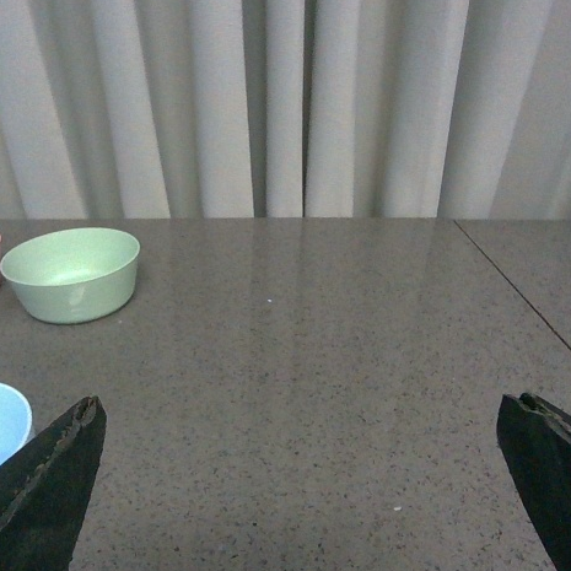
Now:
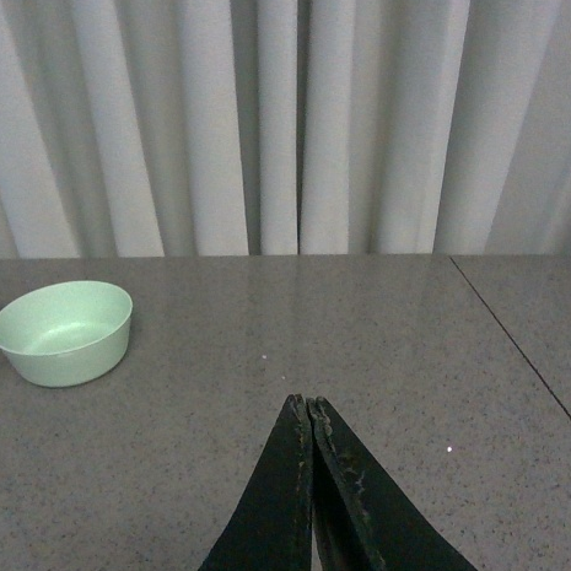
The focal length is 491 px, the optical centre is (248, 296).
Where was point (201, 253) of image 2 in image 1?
[207, 215]
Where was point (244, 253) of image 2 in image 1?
[250, 215]
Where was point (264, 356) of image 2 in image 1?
[269, 300]
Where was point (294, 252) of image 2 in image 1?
[299, 215]
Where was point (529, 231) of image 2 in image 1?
[533, 197]
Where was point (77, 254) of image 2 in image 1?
[84, 215]
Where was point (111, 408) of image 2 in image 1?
[117, 341]
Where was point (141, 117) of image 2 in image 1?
[150, 76]
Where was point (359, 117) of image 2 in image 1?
[365, 78]
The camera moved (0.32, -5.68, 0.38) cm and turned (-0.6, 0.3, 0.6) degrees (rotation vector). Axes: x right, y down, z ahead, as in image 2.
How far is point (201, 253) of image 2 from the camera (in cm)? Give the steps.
Same point in image 1: (207, 215)
Lens distortion: small
Corrected for the turn = (207, 215) rotated by (0.6, -0.3, -0.6) degrees = (203, 210)
Disparity in y = 210 − 253 = -43 px
Pixels from centre = 210 − 296 = -86 px
Depth = (focal length × move down − pixels from centre × move ahead) / disparity = (491 × (-5.68) − (-86) × 0.38) / (-43) = (-2788.88 − (-32.68)) / (-43) = -2756.2 / (-43) = 64.1 cm
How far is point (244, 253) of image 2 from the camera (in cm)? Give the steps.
Same point in image 1: (250, 215)
Lens distortion: small
Corrected for the turn = (250, 215) rotated by (0.6, -0.3, -0.6) degrees = (247, 210)
Disparity in y = 210 − 253 = -43 px
Pixels from centre = 210 − 296 = -86 px
Depth = (focal length × move down − pixels from centre × move ahead) / disparity = (491 × (-5.68) − (-86) × 0.38) / (-43) = (-2788.88 − (-32.68)) / (-43) = -2756.2 / (-43) = 64.1 cm
